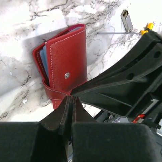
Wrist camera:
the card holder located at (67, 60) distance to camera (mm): 160
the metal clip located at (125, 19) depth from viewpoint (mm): 260
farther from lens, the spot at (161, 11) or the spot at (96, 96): spot at (161, 11)
